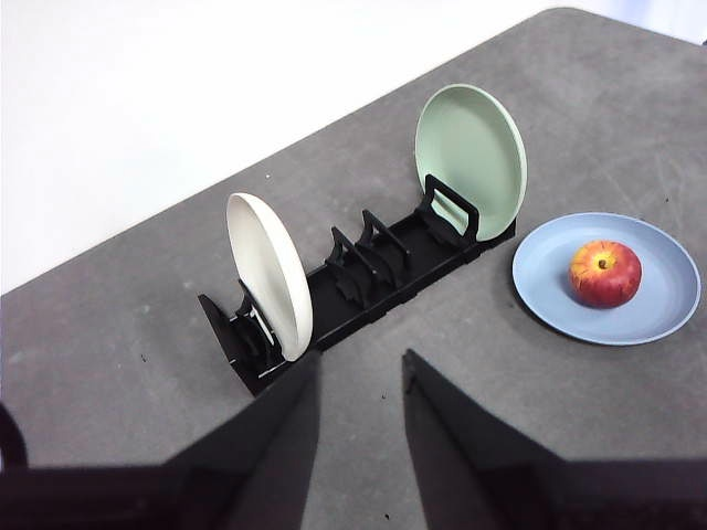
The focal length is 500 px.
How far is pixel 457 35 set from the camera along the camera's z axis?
3.272 ft

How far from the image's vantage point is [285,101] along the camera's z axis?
34.16 inches

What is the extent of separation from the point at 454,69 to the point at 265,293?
24.86 inches

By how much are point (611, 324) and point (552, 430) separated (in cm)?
14.3

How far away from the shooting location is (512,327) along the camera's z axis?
0.589m

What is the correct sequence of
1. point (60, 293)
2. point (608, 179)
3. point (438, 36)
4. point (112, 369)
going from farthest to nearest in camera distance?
point (438, 36)
point (60, 293)
point (608, 179)
point (112, 369)

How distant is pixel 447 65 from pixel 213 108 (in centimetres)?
47.5

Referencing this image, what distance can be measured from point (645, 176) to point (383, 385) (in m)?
0.476

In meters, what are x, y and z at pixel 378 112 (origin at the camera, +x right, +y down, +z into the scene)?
(0.031, -0.287, 0.938)

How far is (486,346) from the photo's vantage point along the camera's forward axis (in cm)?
58.0

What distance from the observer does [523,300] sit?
584mm

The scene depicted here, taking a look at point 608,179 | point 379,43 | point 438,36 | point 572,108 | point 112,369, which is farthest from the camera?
point 438,36

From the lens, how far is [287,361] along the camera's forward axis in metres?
0.587

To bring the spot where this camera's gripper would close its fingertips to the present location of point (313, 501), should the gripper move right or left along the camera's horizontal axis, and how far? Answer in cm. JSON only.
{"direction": "left", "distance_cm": 4.9}

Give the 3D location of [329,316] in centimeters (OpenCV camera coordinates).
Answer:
(-4.1, 6.5, 64.4)

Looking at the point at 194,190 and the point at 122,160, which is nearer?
the point at 122,160

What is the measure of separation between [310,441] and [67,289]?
2.586ft

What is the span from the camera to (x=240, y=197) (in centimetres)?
51.7

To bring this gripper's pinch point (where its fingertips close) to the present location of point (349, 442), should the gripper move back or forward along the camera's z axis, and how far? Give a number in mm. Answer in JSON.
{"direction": "forward", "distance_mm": 404}

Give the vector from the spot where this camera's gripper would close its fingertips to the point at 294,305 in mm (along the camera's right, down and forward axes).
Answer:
(-66, 12, 359)

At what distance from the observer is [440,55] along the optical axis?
3.291ft

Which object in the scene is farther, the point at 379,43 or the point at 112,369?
the point at 379,43

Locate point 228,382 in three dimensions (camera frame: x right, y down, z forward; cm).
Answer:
(-16.3, 14.3, 61.3)

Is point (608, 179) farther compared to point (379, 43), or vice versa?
point (379, 43)

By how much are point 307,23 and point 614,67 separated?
21.30 inches

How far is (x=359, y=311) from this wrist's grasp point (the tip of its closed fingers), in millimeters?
495

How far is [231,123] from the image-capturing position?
83.6cm
